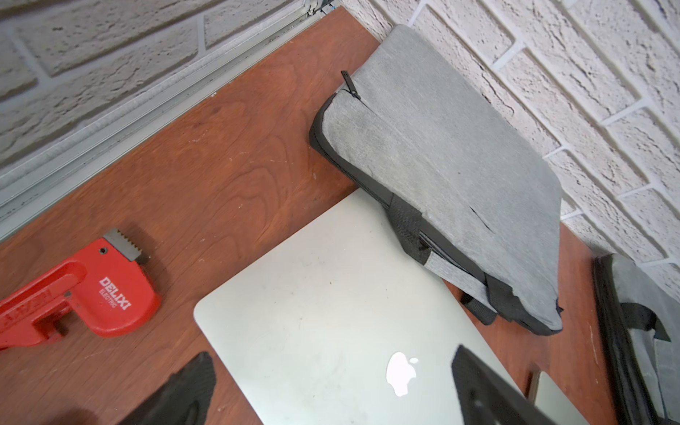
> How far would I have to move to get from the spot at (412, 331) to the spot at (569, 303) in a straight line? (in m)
0.329 metres.
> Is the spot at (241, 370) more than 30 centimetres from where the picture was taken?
No.
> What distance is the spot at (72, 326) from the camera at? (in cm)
15.7 centimetres.
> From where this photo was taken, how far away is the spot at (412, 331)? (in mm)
243 millimetres.
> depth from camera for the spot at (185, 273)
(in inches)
7.6 inches.
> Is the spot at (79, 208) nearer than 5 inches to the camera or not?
No.
